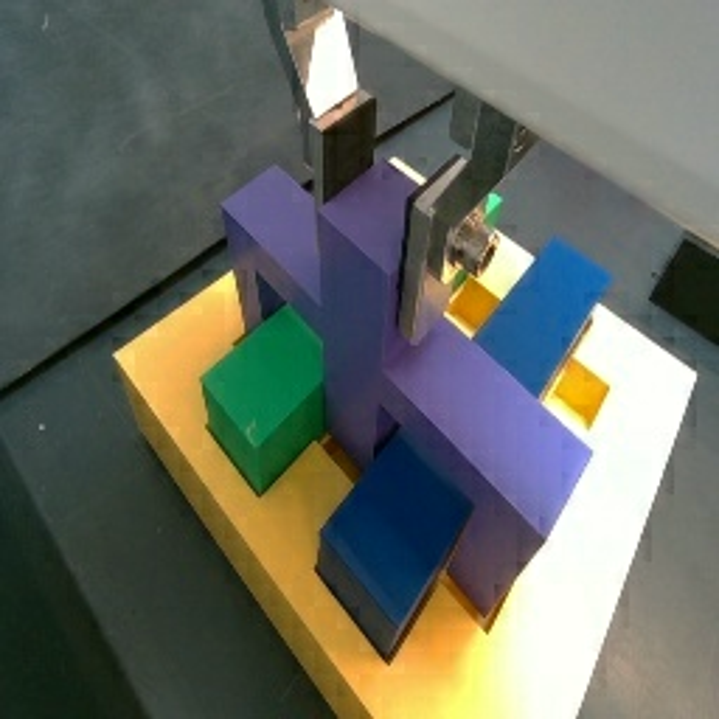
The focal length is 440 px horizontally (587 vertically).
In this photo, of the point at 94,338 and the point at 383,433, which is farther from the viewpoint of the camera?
the point at 94,338

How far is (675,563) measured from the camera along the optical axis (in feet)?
0.821

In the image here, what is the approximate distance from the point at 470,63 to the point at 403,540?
11.9 centimetres

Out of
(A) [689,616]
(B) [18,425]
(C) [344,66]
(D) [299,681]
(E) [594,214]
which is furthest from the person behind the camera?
(E) [594,214]

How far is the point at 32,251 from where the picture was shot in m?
0.272

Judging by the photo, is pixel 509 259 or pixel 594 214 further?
pixel 594 214

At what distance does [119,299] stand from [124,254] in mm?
24

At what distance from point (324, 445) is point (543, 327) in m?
0.121

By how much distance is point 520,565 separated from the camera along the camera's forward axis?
14.1cm

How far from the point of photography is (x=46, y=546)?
221mm

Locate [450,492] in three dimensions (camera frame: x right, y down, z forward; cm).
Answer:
(3.8, 3.7, 16.6)

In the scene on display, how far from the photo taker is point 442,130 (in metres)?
0.493

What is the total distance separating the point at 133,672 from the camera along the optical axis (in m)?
0.198

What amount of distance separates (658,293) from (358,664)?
349 mm

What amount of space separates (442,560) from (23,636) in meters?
0.192

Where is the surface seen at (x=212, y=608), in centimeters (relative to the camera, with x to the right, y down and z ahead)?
(-6.8, 9.0, 21.5)

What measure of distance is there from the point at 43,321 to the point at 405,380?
24.9 cm

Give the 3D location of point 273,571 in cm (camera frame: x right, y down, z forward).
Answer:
(-3.1, 6.3, 17.5)

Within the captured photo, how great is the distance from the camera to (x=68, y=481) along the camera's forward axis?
242 mm

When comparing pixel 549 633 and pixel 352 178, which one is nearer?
pixel 352 178

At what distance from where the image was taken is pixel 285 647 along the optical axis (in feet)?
0.684

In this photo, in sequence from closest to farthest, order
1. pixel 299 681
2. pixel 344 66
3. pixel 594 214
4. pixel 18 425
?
pixel 344 66
pixel 299 681
pixel 18 425
pixel 594 214

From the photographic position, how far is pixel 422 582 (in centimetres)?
14.8
